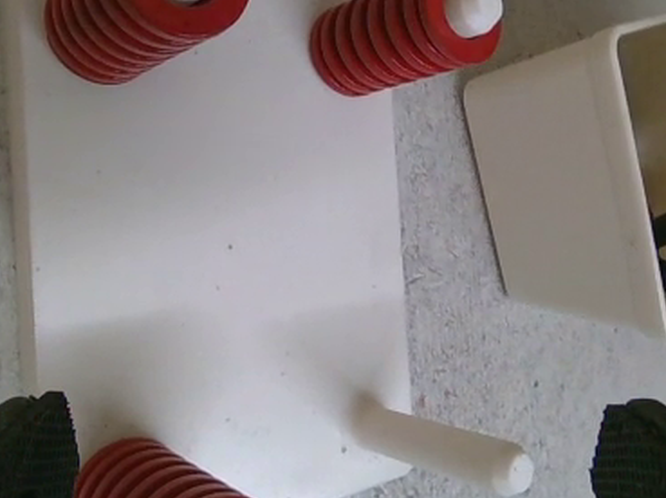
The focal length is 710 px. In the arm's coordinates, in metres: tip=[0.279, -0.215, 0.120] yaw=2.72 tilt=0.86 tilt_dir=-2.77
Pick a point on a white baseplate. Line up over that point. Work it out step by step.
White baseplate: pixel (203, 275)
Where the gripper would land: (85, 368)
Offset right in the picture ≈ 0.031 m
Offset up in the picture ≈ 0.023 m
Picture right, in the arm's axes = (cos(yaw), sin(yaw)) = (cos(2.72), sin(2.72)) = (-0.912, 0.409)
Picture up, in the arm's axes = (-sin(yaw), cos(yaw)) = (-0.409, -0.912)
Move = offset right · picture right + offset up · picture up = 0.031 · (-0.912, 0.409) + 0.023 · (-0.409, -0.912) = (-0.038, -0.008) m
New position = tip + move = (0.279, -0.215) + (-0.038, -0.008) = (0.241, -0.223) m
Distance to move = √((-0.038)² + (-0.008)²) = 0.039 m
Already lined up (within 0.02 m)? 0.039 ≥ 0.02, so no
